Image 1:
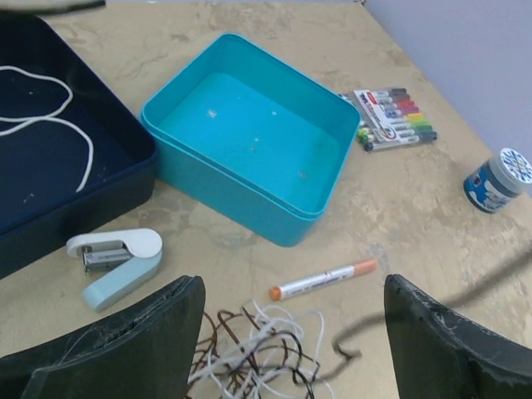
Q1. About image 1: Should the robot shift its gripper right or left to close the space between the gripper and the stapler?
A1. left

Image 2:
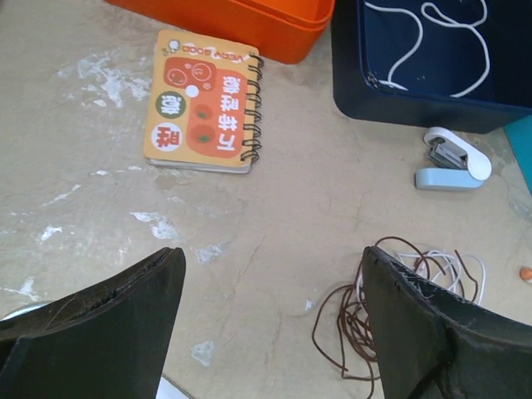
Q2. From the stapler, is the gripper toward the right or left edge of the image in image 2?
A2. left

